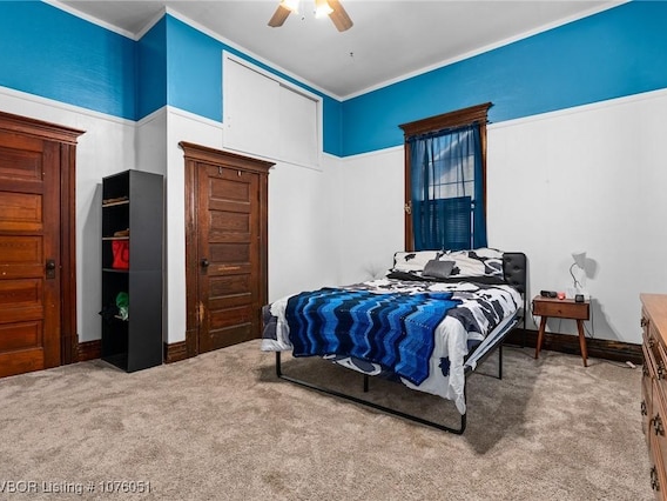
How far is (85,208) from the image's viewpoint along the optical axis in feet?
11.6

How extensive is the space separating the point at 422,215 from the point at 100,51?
13.3 feet

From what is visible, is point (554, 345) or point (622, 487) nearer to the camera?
point (622, 487)

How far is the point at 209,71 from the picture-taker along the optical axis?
12.8 feet

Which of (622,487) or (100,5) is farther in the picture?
(100,5)

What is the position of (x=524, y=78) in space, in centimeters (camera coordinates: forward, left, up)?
(387, -220, 198)

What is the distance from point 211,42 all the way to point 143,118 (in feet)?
3.72

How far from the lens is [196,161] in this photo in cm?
374

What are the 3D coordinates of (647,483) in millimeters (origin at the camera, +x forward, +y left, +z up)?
(1537, -1454, -1078)

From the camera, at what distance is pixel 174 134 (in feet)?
11.7

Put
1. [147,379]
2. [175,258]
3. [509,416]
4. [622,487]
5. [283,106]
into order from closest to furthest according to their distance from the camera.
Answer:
1. [622,487]
2. [509,416]
3. [147,379]
4. [175,258]
5. [283,106]

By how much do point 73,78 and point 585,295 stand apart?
5.56 meters

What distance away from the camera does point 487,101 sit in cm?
410

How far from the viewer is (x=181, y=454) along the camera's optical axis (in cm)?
188

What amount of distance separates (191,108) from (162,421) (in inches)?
119

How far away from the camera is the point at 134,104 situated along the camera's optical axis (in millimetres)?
3909

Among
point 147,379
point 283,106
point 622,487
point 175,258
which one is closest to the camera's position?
point 622,487

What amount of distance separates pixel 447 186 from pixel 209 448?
3.79 meters

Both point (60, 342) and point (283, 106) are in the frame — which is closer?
point (60, 342)

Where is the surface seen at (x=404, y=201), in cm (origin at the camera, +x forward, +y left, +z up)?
(482, -101, 69)

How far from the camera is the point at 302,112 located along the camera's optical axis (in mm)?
5043

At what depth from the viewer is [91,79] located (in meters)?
3.60

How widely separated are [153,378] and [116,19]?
11.9ft
